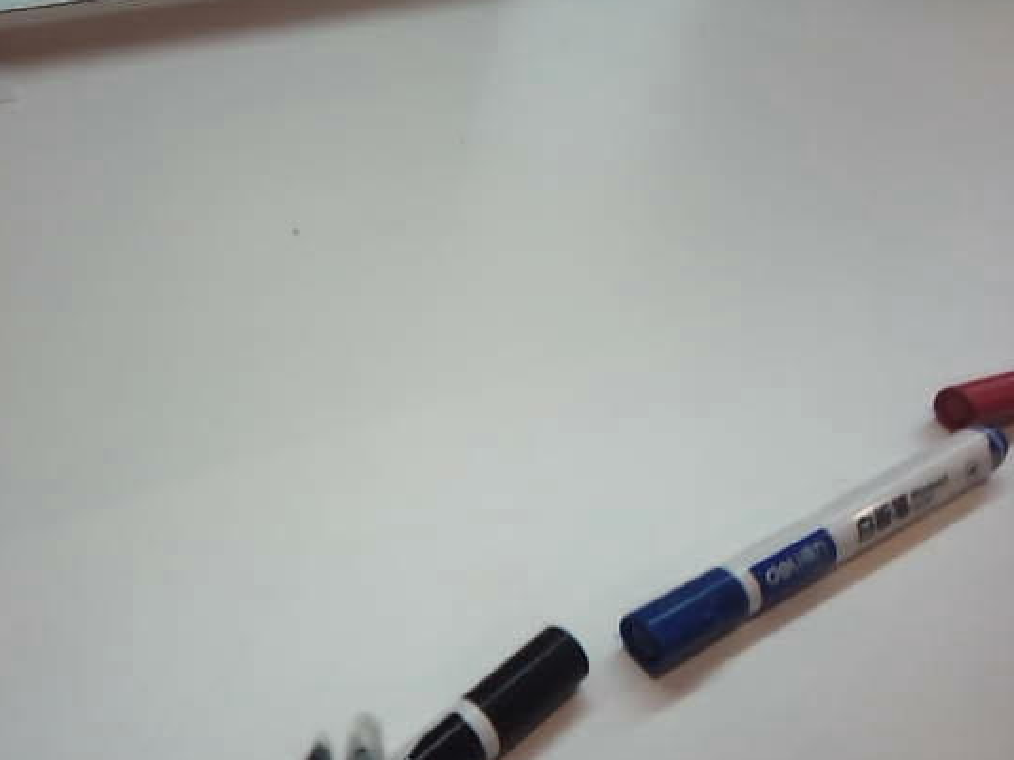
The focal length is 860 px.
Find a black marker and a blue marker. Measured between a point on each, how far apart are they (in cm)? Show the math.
Black marker: pixel (534, 681), depth ≈ 20.5 cm
Blue marker: pixel (699, 612), depth ≈ 21.7 cm
Offset across the image ≈ 4.5 cm
Depth offset = 21.7 - 20.5 = 1.2 cm
Total distance = √(offset across the image² + depth offset²) = √(4.5² + 1.2²) = 4.7 cm
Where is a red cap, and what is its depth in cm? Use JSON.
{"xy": [982, 399], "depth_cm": 27.8}
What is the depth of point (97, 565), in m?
0.243
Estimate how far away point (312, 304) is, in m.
0.337
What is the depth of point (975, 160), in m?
0.433
